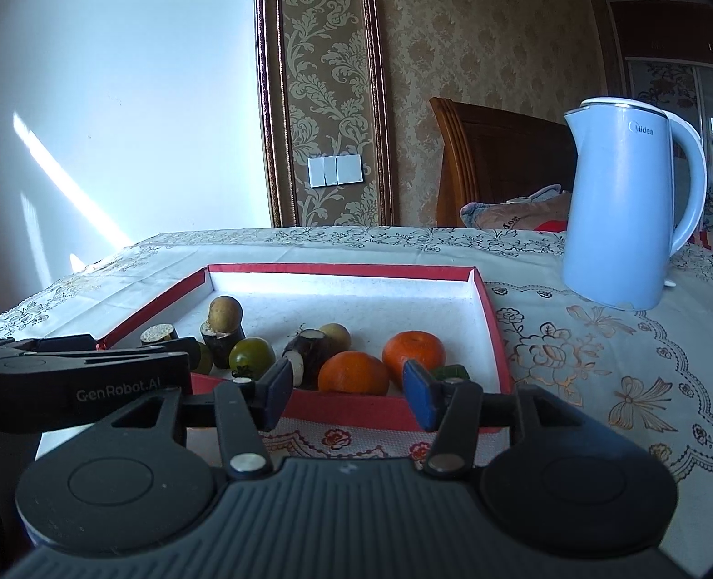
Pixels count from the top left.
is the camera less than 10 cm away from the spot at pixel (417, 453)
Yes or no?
no
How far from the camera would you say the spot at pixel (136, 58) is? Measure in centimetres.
about 66.0 cm
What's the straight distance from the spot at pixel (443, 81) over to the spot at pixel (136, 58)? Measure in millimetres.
about 1101 mm
